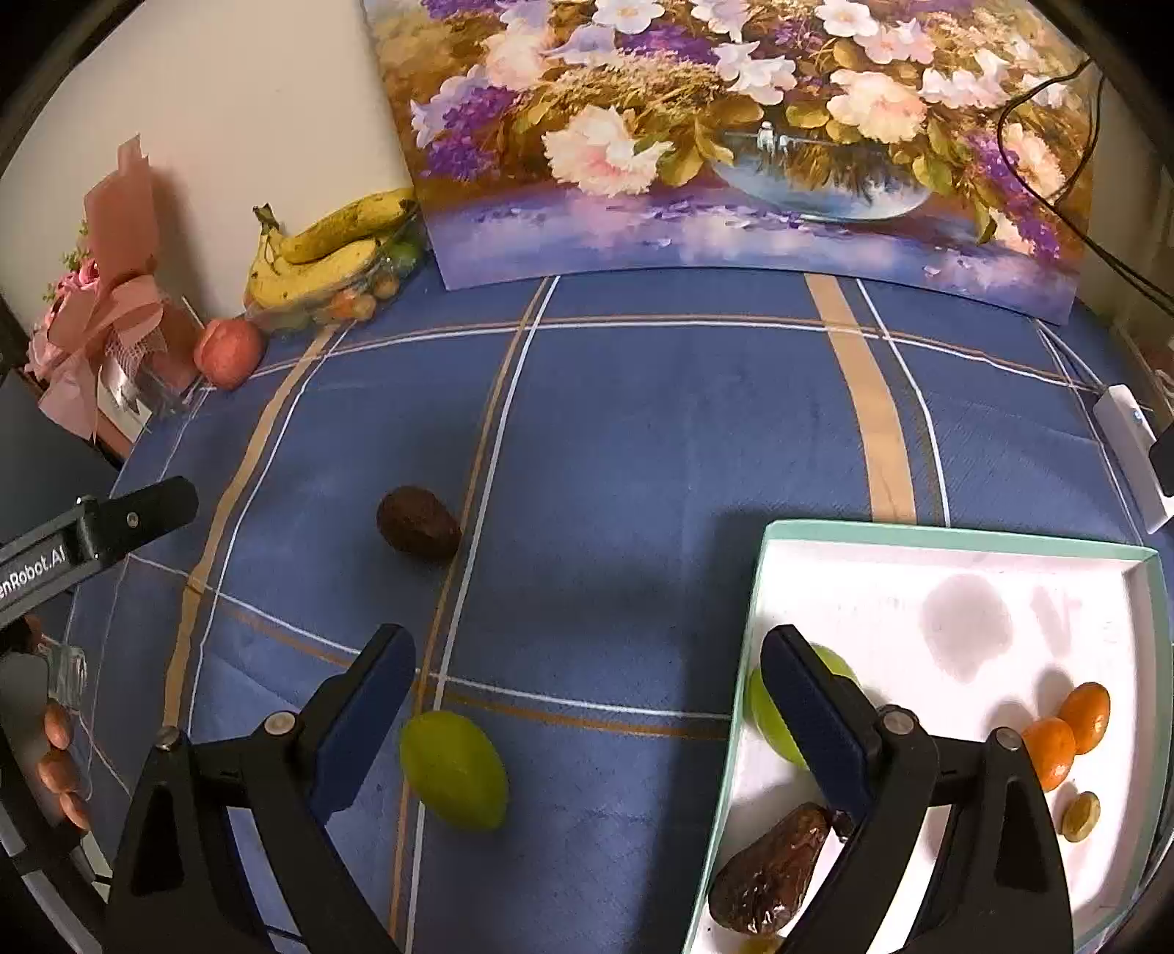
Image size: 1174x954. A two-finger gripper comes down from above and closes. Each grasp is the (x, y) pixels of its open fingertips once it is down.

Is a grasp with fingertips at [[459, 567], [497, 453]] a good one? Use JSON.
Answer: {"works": false, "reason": "slips"}

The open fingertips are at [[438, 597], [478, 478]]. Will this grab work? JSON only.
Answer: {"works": false, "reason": "slips"}

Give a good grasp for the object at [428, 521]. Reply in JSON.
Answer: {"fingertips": [[412, 579], [439, 484]]}

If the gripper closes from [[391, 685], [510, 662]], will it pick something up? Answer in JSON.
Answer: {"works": false, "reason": "misses"}

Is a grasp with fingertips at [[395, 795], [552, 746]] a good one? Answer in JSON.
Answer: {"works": true}

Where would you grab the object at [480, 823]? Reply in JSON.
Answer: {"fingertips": [[390, 779], [553, 748]]}

